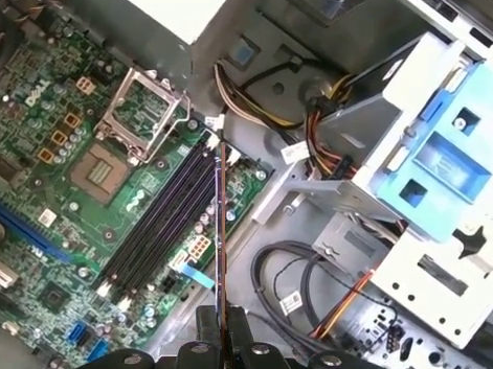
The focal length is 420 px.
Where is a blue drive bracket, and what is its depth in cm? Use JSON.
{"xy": [457, 147], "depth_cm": 19.9}
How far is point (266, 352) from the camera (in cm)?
11.6
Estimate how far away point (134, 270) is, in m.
0.349
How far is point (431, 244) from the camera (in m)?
0.209
